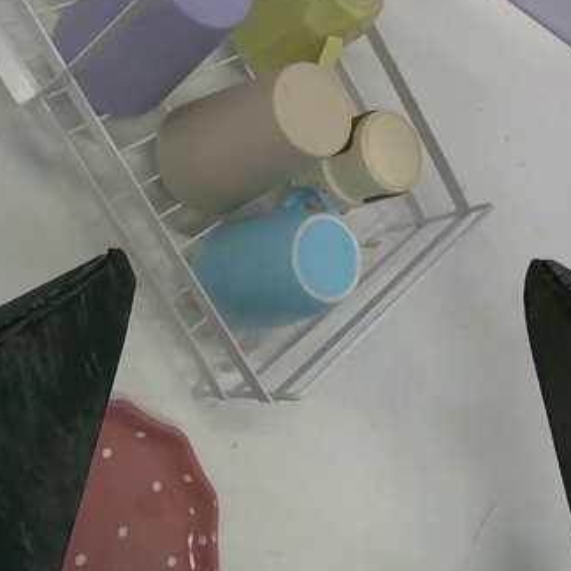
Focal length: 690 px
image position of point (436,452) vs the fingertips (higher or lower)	lower
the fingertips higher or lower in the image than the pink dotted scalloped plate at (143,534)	higher
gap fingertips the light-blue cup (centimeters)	28.2
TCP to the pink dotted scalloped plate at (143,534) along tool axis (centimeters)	3.0
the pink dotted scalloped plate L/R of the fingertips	left
